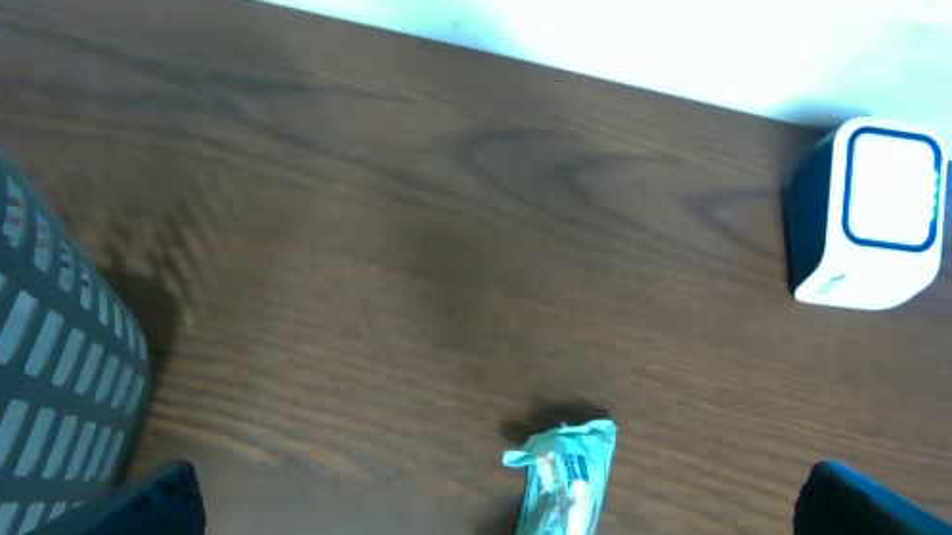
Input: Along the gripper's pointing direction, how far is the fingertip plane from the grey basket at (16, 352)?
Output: Something like 0.119 meters.
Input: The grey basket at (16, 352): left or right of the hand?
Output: The grey basket at (16, 352)? left.
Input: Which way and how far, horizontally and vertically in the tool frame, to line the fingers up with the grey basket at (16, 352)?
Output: It's 0.177 meters to the left and 0.053 meters down.
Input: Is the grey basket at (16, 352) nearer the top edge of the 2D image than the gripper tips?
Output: Yes.
